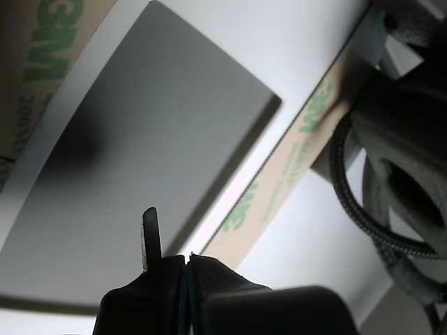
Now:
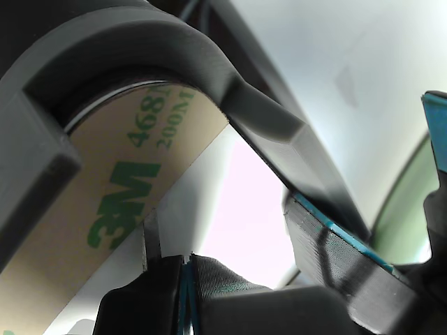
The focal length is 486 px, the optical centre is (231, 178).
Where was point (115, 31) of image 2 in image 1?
out of view
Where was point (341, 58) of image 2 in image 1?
out of view
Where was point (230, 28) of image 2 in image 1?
out of view
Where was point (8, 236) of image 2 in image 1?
on the gripper
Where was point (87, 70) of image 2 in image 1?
out of view
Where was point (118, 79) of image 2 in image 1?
out of view
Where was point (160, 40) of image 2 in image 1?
out of view
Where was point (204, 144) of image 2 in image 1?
out of view
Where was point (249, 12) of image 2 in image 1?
out of view
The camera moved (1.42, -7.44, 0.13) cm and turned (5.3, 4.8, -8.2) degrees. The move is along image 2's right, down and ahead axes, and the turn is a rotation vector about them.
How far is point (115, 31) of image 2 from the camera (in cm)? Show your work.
In image 1: out of view, so can't triangulate
Depth ≈ 8.4 cm
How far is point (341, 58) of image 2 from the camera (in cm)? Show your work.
In image 1: out of view, so can't triangulate
Depth ≈ 30.6 cm
